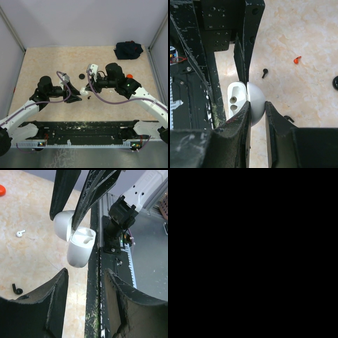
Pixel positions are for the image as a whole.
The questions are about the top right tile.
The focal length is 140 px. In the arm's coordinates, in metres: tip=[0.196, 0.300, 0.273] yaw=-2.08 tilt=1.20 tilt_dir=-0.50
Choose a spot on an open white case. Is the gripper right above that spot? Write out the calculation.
Open white case: pixel (235, 101)
Where the gripper would land: (260, 103)
Gap right in the picture ≈ -0.027 m
Gap up in the picture ≈ 0.002 m
Picture right, in the arm's axes = (cos(yaw), sin(yaw)) = (cos(-2.08), sin(-2.08)) = (-0.487, -0.873)
Picture up, in the arm's axes = (-sin(yaw), cos(yaw)) = (0.873, -0.487)
Move = gap right × picture right + gap up × picture up = -0.027 × (-0.487, -0.873) + 0.002 × (0.873, -0.487) = (0.015, 0.023) m
New position = tip + move = (0.196, 0.300) + (0.015, 0.023) = (0.211, 0.323) m
Length of the move = √(0.015² + 0.023²) = 0.027 m
Lined up (within 0.02 m)? 0.027 ≥ 0.02, so no
